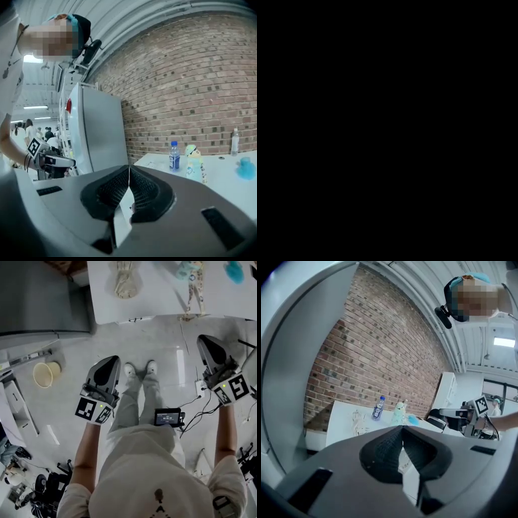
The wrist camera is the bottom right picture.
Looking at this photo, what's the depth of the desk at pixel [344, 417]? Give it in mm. About 481 millimetres
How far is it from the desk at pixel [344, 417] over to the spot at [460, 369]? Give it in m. About 3.162 metres
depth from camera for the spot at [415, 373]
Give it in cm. About 114.0 centimetres
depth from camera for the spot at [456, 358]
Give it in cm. About 155.6 centimetres
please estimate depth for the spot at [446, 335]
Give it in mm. About 1149 millimetres
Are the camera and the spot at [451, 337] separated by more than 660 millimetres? Yes
